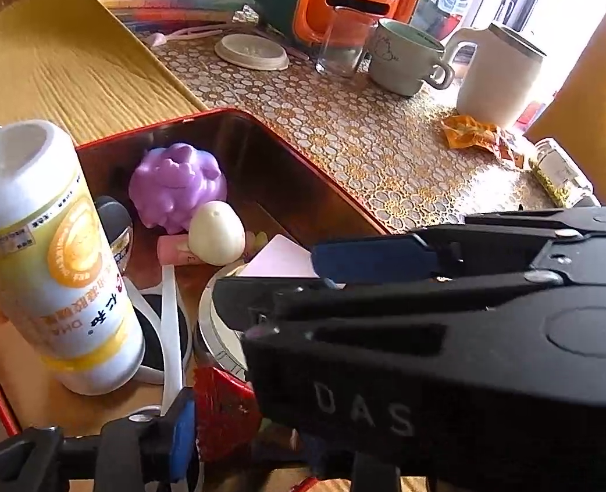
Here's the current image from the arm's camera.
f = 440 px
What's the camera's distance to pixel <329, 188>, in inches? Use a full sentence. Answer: Relative to the camera, pixel <329, 188> sits at a depth of 9.0in.
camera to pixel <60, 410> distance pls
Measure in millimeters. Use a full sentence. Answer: Pixel <60, 410> appears at a camera distance of 158mm.
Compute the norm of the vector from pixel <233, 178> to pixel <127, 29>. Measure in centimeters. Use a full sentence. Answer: Going straight from pixel <233, 178> to pixel <127, 29> covers 25.8cm.
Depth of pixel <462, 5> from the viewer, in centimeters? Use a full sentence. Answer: From where the picture was taken, pixel <462, 5> is about 187.0cm away.
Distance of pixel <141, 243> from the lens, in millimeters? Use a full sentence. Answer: The depth of pixel <141, 243> is 223mm.
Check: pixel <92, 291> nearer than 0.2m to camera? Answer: Yep
